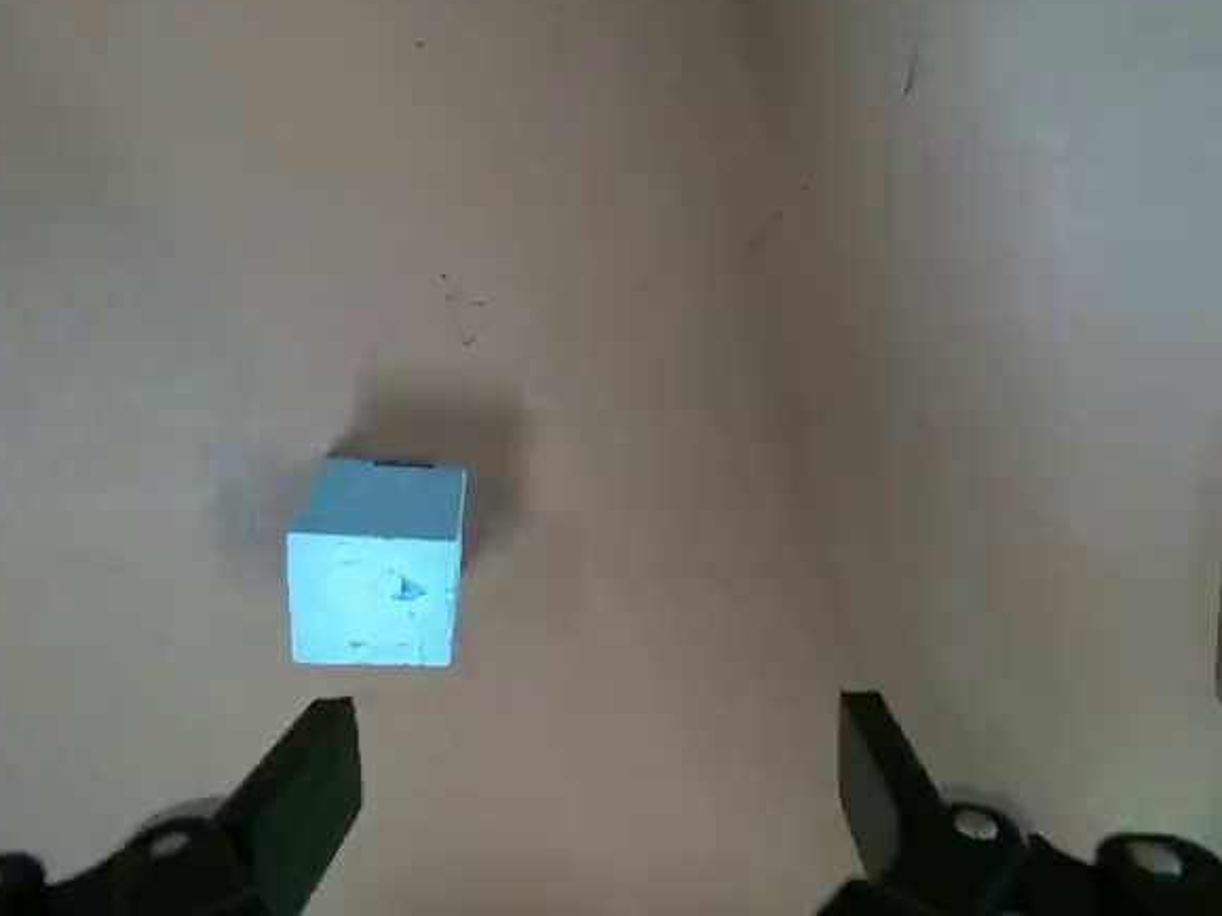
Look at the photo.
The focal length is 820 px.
Input: For a 10 centimetres opening, is the blue block at pixel column 380, row 562 narrow enough? Return a boolean.
Output: True
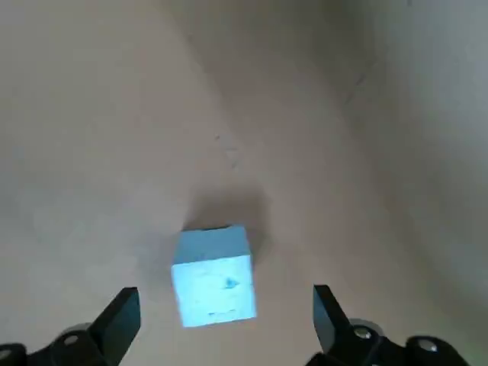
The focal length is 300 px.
Input: For a 3 centimetres opening, is the block at pixel column 213, row 274 narrow enough? Return a boolean.
Output: False
